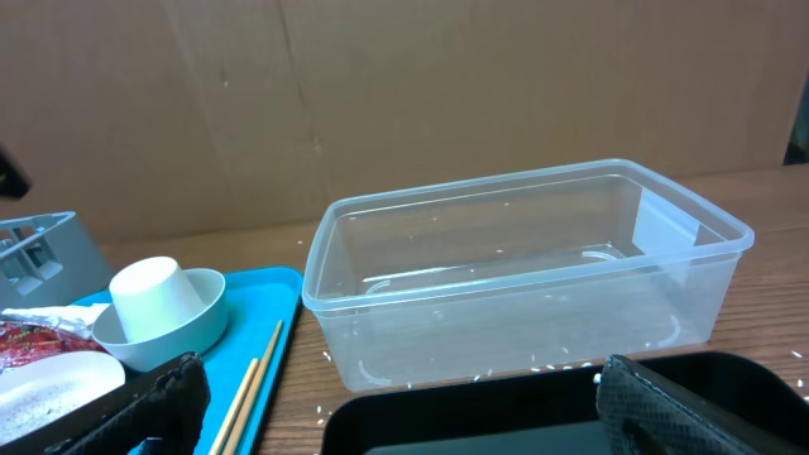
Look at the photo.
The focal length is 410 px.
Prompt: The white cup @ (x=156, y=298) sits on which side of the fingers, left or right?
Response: left

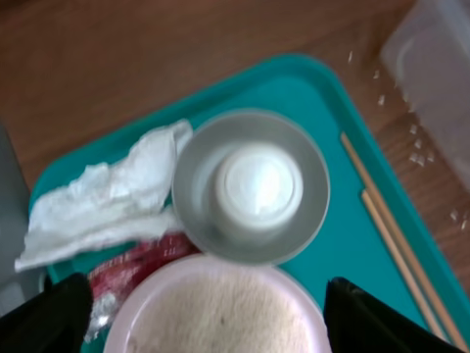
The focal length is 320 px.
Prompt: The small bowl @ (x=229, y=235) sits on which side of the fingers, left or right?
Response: right

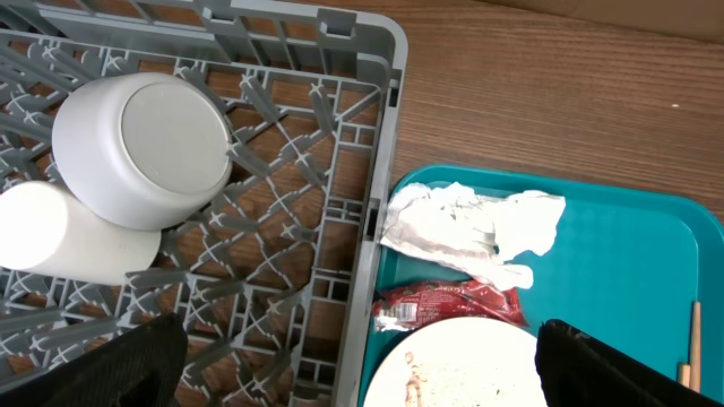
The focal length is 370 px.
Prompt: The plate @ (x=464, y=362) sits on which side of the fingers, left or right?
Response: right

